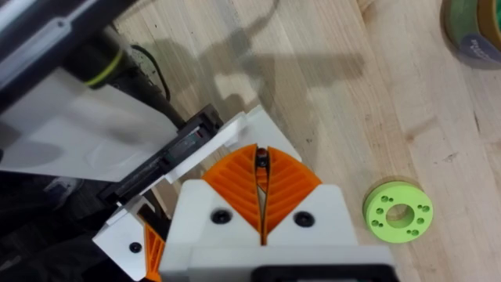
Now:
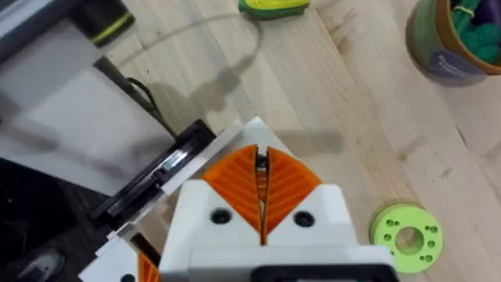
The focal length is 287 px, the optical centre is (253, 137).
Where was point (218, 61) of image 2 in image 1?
[230, 20]
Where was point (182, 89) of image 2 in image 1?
[191, 48]
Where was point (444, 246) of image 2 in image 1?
[432, 222]
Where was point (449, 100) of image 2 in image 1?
[473, 83]
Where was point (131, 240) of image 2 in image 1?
[138, 213]
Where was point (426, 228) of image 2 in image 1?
[418, 206]
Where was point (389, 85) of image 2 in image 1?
[411, 61]
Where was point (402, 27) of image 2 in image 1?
out of view
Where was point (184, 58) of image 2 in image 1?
[194, 13]
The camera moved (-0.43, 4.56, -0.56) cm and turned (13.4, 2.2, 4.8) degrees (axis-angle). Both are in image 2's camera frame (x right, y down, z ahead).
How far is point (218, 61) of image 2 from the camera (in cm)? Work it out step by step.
In image 1: (230, 20)
Lens distortion: small
With the camera's turn undone = (230, 20) rotated by (-13.4, -2.2, -4.8) degrees = (214, 95)
Parallax in y = 95 - 61 = 34 px
Pixels from centre = 95 - 137 = -42 px
Depth = (focal length * move down - pixels from centre * move ahead) / parallax = (287 * 4.56 - (-42) * (-0.56)) / 34 = (1308.72 - 23.52) / 34 = 1285.2 / 34 = 37.8 cm
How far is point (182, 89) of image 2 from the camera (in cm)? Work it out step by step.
In image 1: (191, 48)
Lens distortion: small
With the camera's turn undone = (191, 48) rotated by (-13.4, -2.2, -4.8) degrees = (178, 123)
Parallax in y = 123 - 89 = 34 px
Pixels from centre = 123 - 137 = -14 px
Depth = (focal length * move down - pixels from centre * move ahead) / parallax = (287 * 4.56 - (-14) * (-0.56)) / 34 = (1308.72 - 7.84) / 34 = 1300.88 / 34 = 38.3 cm
